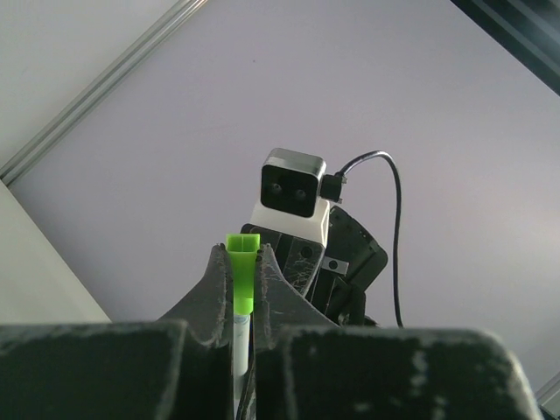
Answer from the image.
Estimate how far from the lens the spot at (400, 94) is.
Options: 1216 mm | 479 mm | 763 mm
763 mm
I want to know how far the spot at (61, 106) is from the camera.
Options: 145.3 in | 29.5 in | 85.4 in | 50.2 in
29.5 in
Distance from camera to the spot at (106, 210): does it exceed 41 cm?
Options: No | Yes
Yes
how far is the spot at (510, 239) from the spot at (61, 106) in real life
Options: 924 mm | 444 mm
924 mm
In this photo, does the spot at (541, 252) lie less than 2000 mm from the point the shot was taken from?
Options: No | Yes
Yes
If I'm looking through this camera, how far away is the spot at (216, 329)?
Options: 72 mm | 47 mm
72 mm
